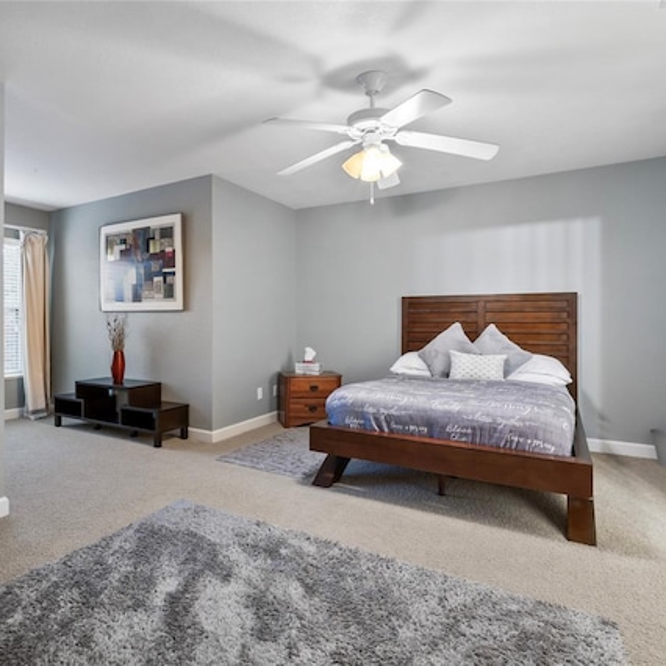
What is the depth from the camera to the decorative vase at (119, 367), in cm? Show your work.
Edges: (119, 349), (117, 385)
Physical size across the line of sight ≈ 36.3 cm
Size in pixels = √((119 - 117)² + (385 - 349)²) = 36 px
Focal length ≈ 450 px
Distance = focal length × physical size / size in pixels = 450 × 36.3 / 36 = 453.7 cm
